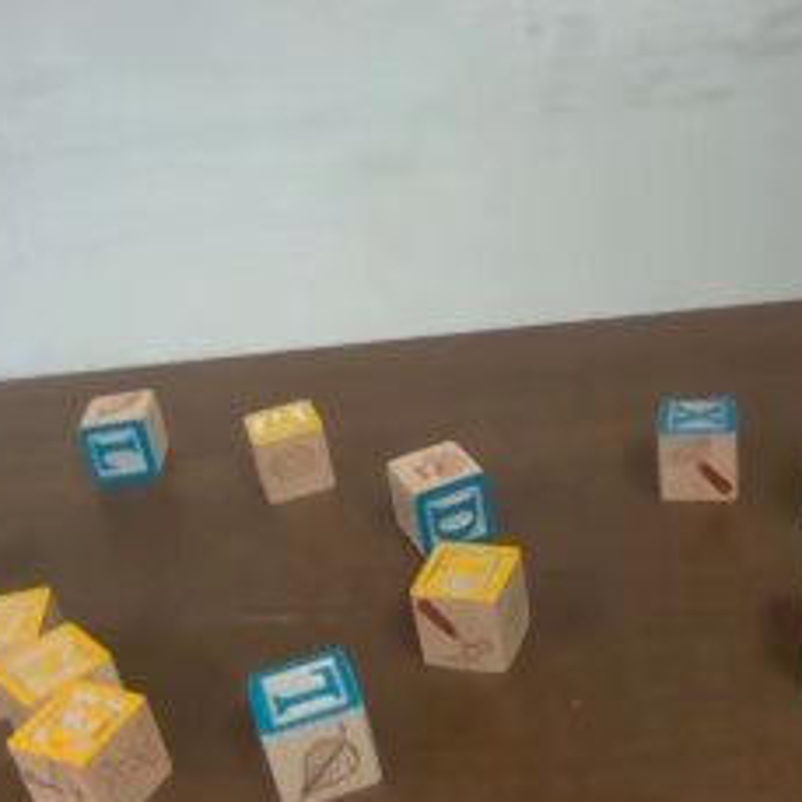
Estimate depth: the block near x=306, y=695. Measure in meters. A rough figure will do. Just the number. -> 0.33
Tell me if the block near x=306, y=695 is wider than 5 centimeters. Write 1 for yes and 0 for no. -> 0
